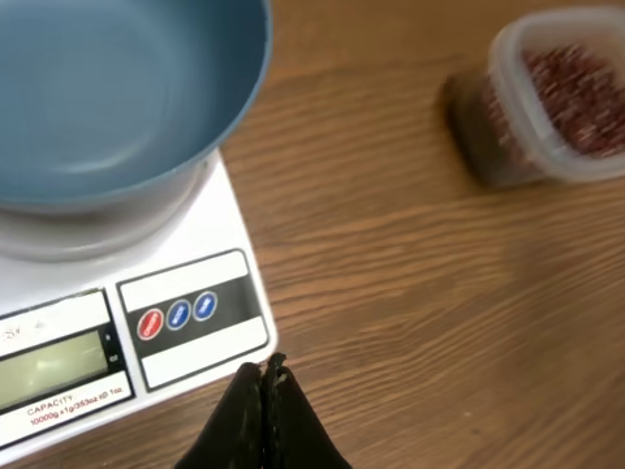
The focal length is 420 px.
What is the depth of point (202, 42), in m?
0.214
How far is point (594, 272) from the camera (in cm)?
34.2
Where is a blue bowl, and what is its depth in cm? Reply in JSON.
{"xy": [43, 103], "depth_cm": 20.1}
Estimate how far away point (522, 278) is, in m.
0.316
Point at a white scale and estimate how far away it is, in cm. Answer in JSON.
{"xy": [69, 340], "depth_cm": 19.5}
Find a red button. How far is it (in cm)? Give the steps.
Location: (151, 323)
Edges: (140, 339), (159, 310)
Apparent span = √((159 - 140)² + (339 - 310)²) = 35 px
Actual span ≈ 1.6 cm
Depth = focal length × actual span / apparent span = 420 × 1.6 / 35 = 19.2 cm
